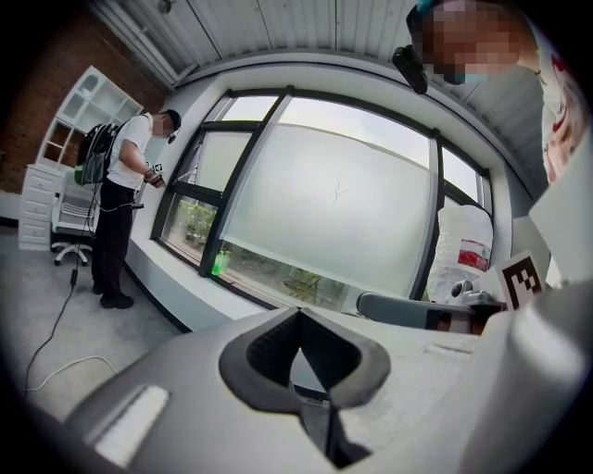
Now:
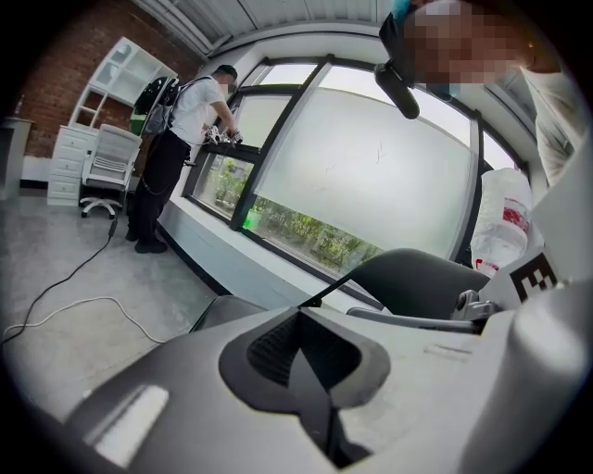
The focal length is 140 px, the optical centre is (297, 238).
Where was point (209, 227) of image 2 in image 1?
[179, 278]
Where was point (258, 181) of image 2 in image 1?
[223, 225]
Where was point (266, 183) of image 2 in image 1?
[231, 227]
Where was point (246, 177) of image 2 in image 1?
[211, 220]
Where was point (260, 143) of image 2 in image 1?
[223, 183]
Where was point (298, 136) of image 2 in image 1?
[260, 177]
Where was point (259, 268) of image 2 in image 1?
[230, 320]
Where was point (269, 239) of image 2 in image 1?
[238, 284]
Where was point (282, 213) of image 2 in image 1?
[250, 256]
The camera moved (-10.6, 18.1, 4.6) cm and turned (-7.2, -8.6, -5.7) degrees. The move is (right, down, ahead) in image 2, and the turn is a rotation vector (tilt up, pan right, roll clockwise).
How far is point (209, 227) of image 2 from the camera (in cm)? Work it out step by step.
In image 1: (179, 278)
Lens distortion: too large to triangulate
Depth by eye ~ 91.9 cm
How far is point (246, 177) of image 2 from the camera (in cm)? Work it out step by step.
In image 1: (211, 220)
Lens distortion: too large to triangulate
Depth by eye ~ 122.3 cm
